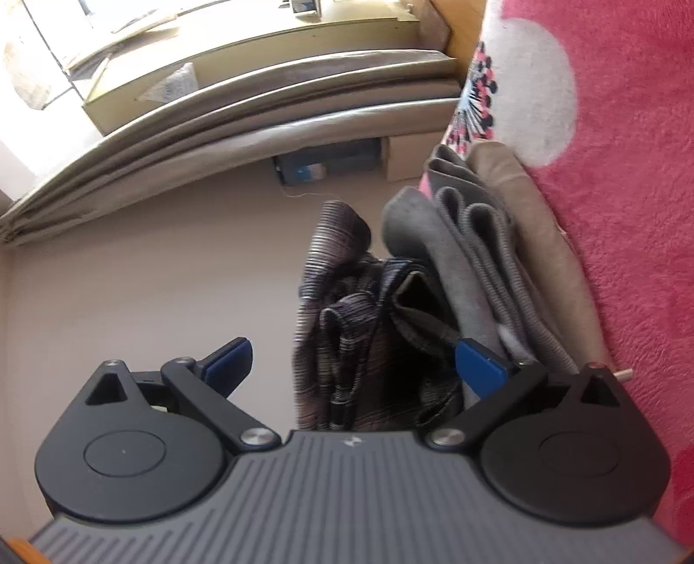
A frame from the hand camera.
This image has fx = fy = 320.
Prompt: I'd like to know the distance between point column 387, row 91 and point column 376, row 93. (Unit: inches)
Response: 1.8 inches

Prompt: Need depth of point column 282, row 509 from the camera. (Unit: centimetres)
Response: 4.2 centimetres

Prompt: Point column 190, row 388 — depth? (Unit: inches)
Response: 3.0 inches

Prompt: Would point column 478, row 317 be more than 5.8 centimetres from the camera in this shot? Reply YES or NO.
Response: YES

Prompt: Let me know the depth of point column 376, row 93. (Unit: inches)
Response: 40.0 inches

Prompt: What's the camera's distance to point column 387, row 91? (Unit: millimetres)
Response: 1015 millimetres

